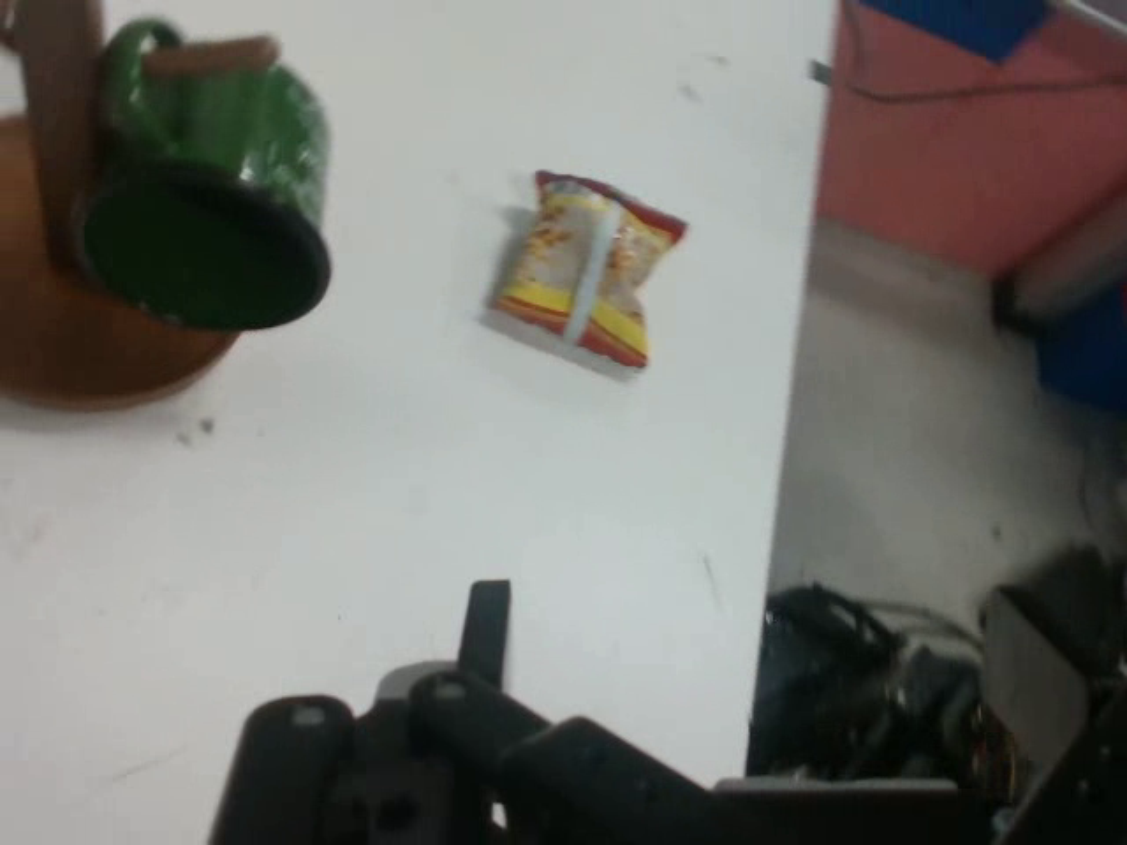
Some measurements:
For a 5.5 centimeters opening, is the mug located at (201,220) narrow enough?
No
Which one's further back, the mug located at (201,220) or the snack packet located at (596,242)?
The snack packet is deeper.
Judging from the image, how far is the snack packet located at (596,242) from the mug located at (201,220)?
Close to 19.1 centimeters.
